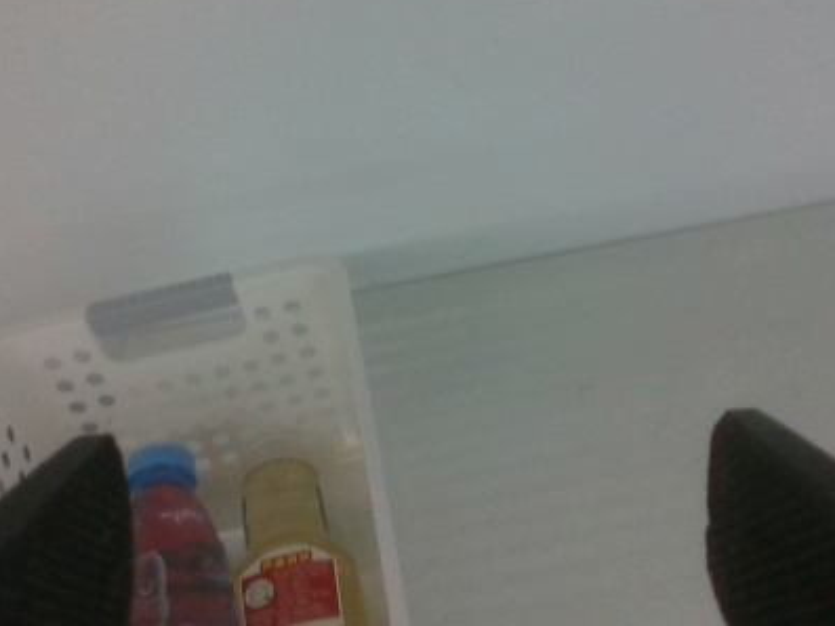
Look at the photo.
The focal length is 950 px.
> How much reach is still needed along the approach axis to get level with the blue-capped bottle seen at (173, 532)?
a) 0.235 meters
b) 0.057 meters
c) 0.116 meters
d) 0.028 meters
a
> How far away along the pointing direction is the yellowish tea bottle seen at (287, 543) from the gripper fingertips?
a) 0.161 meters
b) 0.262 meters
b
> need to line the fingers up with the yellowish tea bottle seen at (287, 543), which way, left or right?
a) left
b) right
a
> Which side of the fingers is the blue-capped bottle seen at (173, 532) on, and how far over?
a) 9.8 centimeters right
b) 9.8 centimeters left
b
